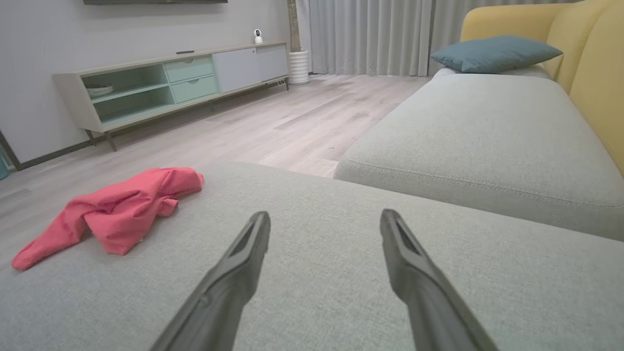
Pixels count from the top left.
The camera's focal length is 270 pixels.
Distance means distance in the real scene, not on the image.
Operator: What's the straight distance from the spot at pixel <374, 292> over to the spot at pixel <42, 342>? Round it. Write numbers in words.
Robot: thirty-two centimetres
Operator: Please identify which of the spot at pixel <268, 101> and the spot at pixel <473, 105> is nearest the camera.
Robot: the spot at pixel <473, 105>
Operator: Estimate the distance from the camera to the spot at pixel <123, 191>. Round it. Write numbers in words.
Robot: thirty-six centimetres
